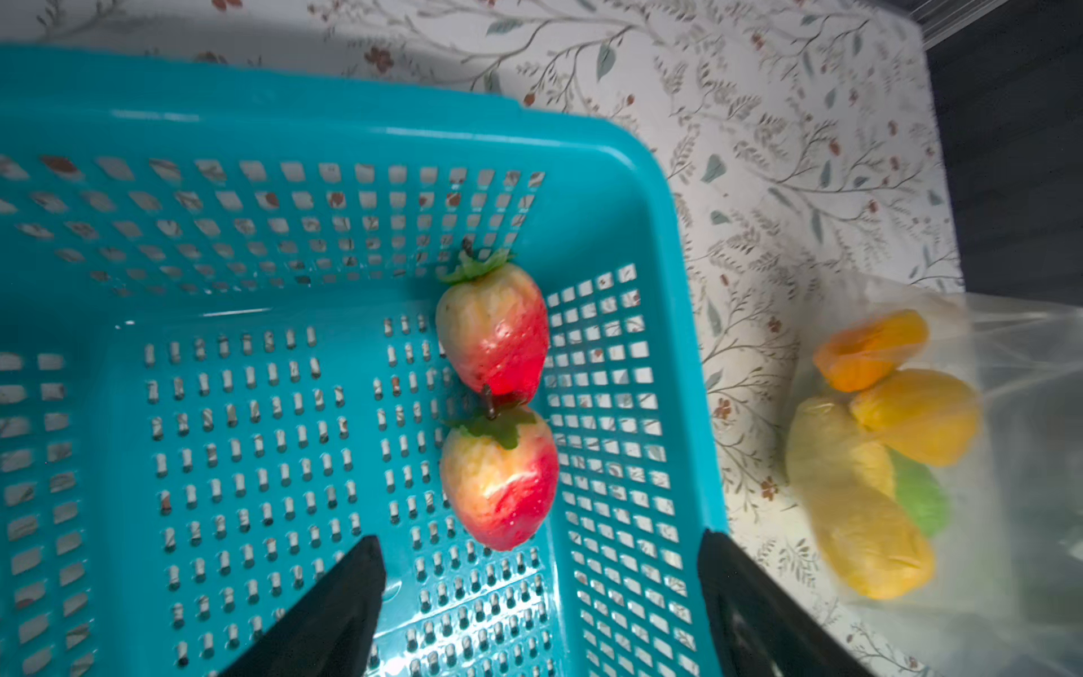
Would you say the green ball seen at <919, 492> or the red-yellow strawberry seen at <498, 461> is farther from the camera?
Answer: The green ball.
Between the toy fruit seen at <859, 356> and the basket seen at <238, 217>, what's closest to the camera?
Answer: The basket.
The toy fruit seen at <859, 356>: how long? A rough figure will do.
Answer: ~8 cm.
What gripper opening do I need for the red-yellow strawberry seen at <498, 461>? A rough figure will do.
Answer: ~5 cm.
